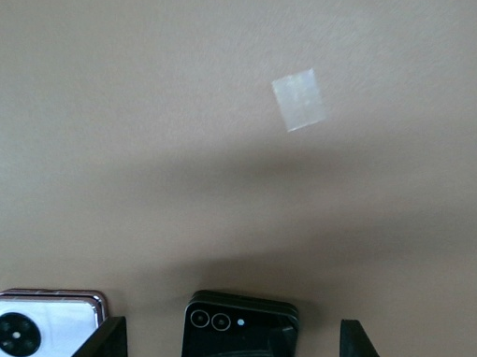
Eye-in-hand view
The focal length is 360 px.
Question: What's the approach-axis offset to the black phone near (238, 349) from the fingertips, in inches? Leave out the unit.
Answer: 2.3

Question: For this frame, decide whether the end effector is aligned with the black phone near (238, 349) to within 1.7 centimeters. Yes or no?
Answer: No

